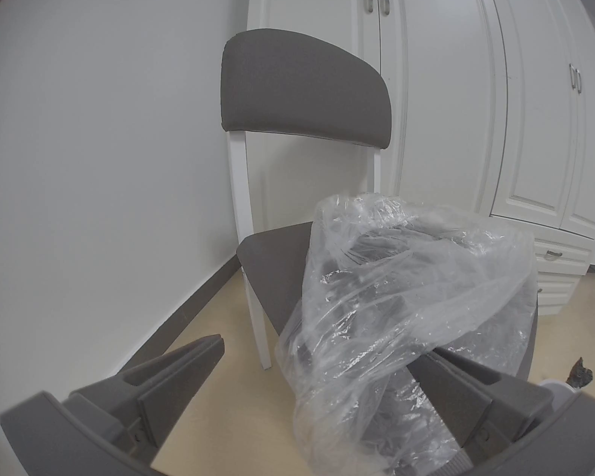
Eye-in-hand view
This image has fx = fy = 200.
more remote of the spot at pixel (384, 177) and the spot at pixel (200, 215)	the spot at pixel (200, 215)
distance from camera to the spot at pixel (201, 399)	0.41 meters
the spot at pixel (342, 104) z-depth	0.33 meters
